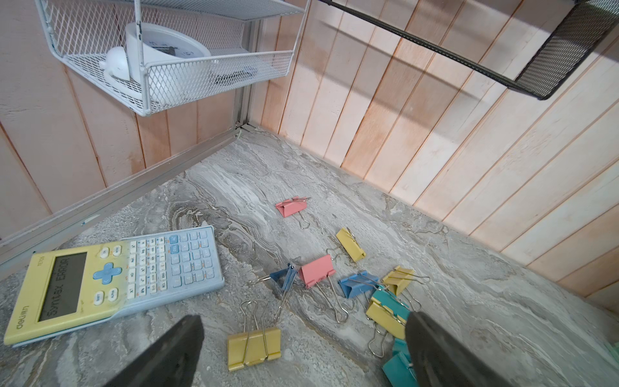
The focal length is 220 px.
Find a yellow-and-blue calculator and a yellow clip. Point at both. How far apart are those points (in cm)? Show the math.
Yellow-and-blue calculator: pixel (117, 277), depth ≈ 20.8 cm
Yellow clip: pixel (253, 346), depth ≈ 20.6 cm
Offset in the image plane ≈ 14.5 cm
Depth offset = 20.8 - 20.6 = 0.2 cm
Distance = √(offset in the image plane² + depth offset²) = √(14.5² + 0.2²) = 14.5 cm
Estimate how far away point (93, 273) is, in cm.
20.5
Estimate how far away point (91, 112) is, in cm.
28.8
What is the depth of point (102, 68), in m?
0.221
